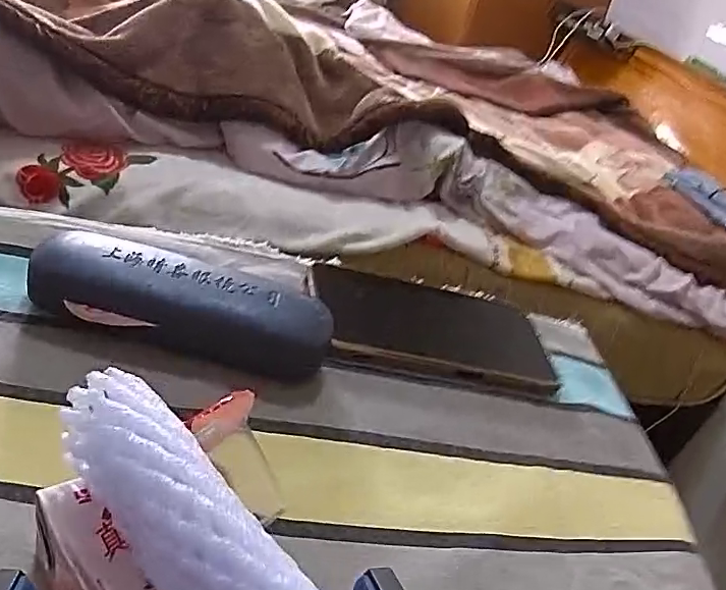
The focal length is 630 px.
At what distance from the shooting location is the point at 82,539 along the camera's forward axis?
14.7cm

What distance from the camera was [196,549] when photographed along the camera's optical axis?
128 mm

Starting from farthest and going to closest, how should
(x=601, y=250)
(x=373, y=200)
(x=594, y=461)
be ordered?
1. (x=601, y=250)
2. (x=373, y=200)
3. (x=594, y=461)

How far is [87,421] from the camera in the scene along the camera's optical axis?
0.146m

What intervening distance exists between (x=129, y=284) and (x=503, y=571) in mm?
204

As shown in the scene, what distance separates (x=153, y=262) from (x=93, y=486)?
154mm

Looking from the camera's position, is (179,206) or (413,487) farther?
(179,206)

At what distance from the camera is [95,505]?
0.157m

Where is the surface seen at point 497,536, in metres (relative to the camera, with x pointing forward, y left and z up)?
(0.254, -0.062, -0.100)

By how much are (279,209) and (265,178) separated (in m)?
0.057

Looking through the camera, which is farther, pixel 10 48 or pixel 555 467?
pixel 10 48

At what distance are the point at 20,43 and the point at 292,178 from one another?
35.6 centimetres

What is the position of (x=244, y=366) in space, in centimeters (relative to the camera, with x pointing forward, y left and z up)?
(27.8, 5.3, -3.2)

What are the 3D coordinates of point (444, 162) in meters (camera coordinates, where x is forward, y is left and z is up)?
(0.822, -0.113, 0.176)

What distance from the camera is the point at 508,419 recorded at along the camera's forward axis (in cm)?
32.8

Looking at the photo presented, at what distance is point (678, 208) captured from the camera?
1.122 meters

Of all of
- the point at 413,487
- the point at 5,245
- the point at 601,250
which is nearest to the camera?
the point at 413,487

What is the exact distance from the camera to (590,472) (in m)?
0.318

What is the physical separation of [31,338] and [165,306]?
6.3cm

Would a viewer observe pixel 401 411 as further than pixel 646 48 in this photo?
No

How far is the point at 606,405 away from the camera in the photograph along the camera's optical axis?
38.3 cm

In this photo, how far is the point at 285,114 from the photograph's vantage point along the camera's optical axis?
0.777 meters

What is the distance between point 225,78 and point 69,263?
574mm
